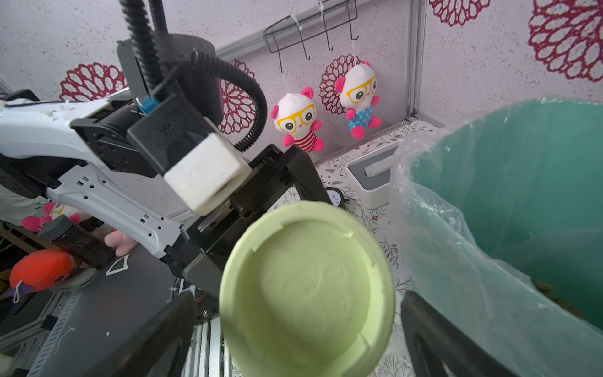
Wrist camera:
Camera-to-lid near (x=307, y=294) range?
The z-distance from the camera to the lid near (x=307, y=294) is 0.09 meters.
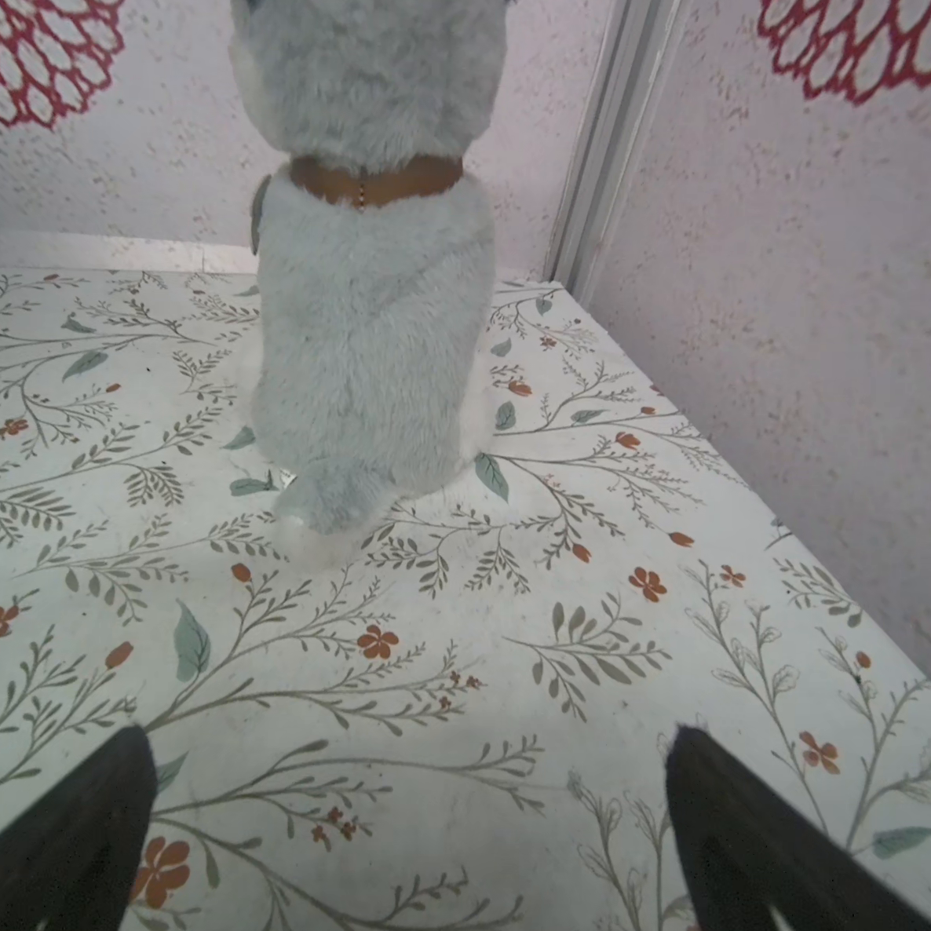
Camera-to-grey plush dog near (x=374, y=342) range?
The z-distance from the camera to the grey plush dog near (x=374, y=342) is 0.21 meters.
